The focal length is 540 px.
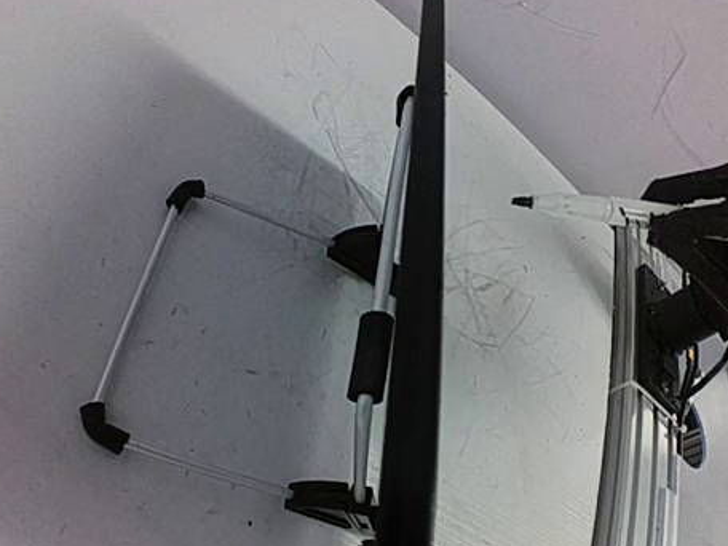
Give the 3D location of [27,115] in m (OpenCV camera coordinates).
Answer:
(-0.195, -0.091, 0.266)

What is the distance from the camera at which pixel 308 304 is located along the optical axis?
316 mm

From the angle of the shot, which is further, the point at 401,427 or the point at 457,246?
the point at 457,246

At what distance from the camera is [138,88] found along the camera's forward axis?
0.323m

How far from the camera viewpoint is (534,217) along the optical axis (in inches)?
20.81

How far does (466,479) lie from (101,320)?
228 mm

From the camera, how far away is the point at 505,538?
30.4 cm

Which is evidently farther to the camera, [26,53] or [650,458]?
[650,458]

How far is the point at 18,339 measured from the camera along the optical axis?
0.211m

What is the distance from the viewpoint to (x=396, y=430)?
0.215 ft

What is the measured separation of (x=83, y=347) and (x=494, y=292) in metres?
0.307

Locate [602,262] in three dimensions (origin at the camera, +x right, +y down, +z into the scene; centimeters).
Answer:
(27.0, -1.3, 57.5)

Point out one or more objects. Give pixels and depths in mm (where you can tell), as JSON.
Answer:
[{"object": "board", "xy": [422, 283], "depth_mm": 72}, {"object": "marker", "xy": [569, 206]}]

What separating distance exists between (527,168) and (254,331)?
40.6 centimetres

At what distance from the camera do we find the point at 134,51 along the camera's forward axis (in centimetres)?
33.7

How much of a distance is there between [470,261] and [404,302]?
1.197ft

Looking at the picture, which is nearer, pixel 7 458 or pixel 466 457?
pixel 7 458

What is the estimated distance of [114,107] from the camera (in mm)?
304
